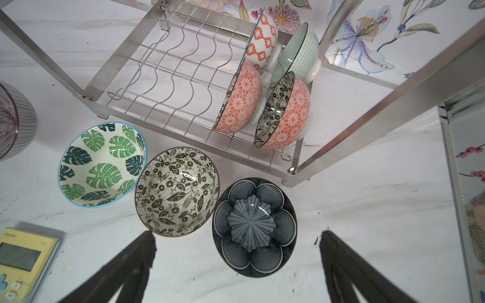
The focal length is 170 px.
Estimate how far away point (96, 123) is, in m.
0.331
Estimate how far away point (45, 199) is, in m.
0.276
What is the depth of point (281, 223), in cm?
25.2
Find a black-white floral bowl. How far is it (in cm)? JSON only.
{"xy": [177, 191], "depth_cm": 28.3}
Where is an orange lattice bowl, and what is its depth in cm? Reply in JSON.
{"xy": [262, 44], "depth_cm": 27.4}
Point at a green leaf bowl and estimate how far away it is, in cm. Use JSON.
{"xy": [102, 162], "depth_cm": 29.0}
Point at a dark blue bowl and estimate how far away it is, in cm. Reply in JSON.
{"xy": [253, 228], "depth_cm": 26.4}
